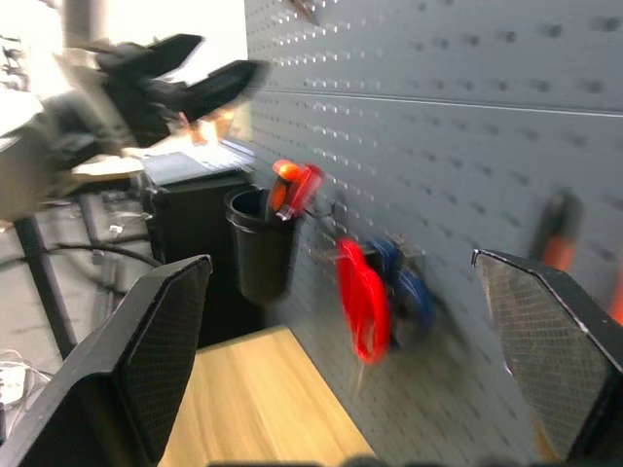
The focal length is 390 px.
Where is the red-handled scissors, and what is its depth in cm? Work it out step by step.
Pixel: (362, 291)
Edges: (349, 239), (379, 359)
Span in the image = √((379 − 349)² + (359 − 239)²) = 124 px
True span ≈ 10.8 cm
Distance = focal length × true span ÷ span in the image = 390 × 10.8 ÷ 124 = 34.0 cm
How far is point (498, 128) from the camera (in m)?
0.227
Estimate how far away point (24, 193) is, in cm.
24.5
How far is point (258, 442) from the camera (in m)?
0.459
